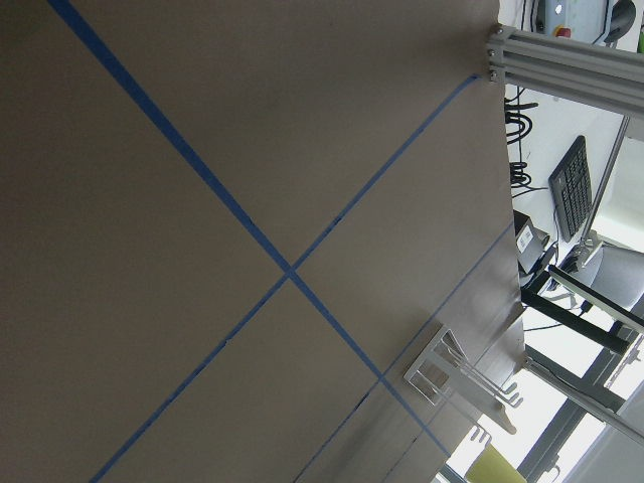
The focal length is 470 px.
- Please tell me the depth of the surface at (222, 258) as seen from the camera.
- 45.9 centimeters
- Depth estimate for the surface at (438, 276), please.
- 80.4 centimeters
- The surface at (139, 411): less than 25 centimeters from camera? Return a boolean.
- False
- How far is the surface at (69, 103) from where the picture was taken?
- 30.8 centimeters
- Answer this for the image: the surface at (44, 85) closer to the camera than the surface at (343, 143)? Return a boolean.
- True
